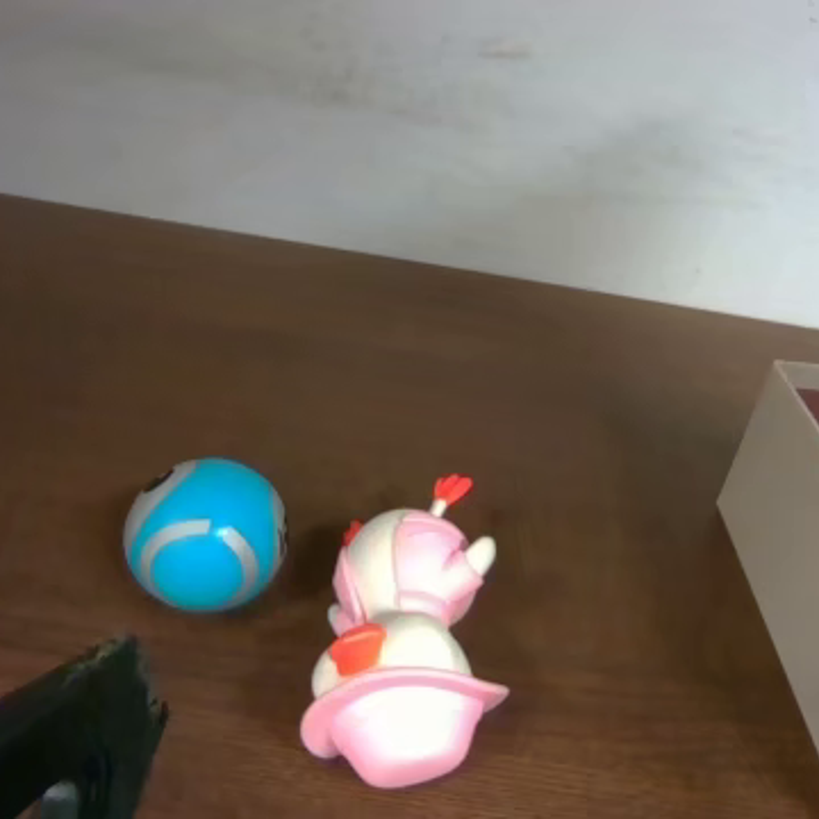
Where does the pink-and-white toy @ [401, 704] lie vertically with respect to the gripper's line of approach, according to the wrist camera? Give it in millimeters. 109 down
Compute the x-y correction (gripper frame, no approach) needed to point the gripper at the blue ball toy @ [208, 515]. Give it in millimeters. 111 left, 78 down
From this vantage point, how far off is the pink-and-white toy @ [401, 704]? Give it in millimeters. 227
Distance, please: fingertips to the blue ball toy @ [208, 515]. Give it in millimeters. 202
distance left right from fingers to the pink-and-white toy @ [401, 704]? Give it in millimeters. 35 left
